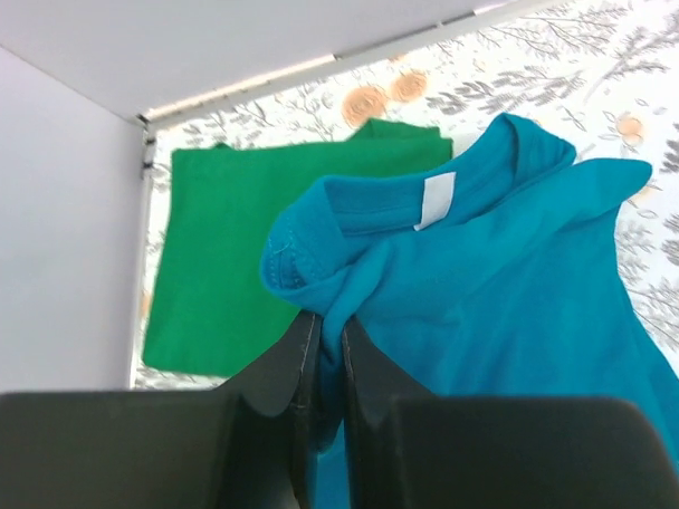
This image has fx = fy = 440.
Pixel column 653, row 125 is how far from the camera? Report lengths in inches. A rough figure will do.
11

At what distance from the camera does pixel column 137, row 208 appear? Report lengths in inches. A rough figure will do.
19

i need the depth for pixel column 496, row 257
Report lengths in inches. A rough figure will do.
7

